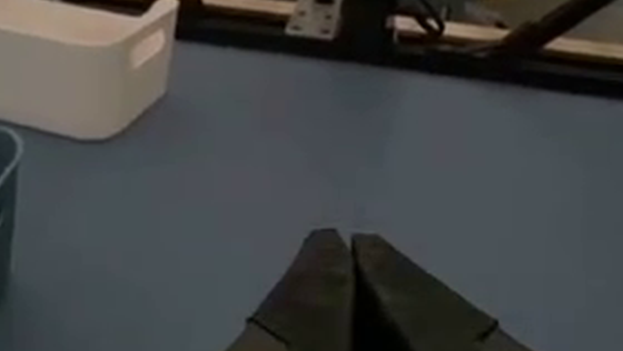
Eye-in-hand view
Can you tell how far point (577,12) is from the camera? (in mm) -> About 714 mm
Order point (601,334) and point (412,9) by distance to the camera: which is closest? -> Point (601,334)
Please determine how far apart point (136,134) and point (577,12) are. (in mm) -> About 449 mm
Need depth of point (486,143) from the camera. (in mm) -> About 608 mm
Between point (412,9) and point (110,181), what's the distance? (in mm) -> About 399 mm
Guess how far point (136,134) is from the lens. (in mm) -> About 556 mm
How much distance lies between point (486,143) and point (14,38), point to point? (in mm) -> About 380 mm
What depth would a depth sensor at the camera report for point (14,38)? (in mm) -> About 505 mm
